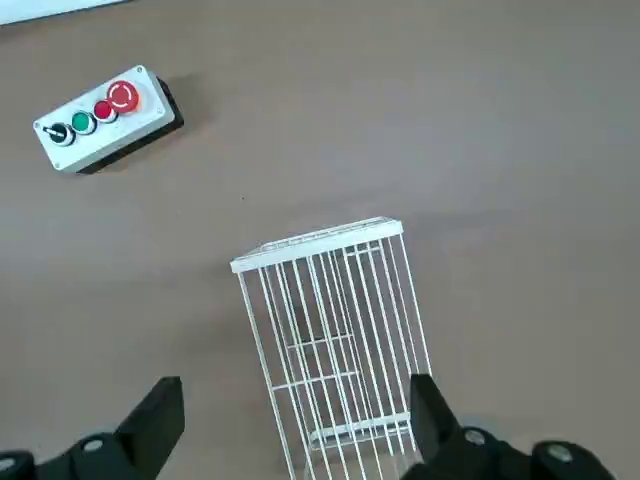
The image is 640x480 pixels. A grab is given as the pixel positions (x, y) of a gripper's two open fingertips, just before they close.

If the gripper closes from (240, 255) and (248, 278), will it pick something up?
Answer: No

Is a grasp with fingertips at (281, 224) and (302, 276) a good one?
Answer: Yes

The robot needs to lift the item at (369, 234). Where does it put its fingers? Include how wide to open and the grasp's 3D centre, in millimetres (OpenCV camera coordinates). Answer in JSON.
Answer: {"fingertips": [[313, 228], [320, 260]], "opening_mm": 35, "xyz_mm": [-5, 3, 416]}

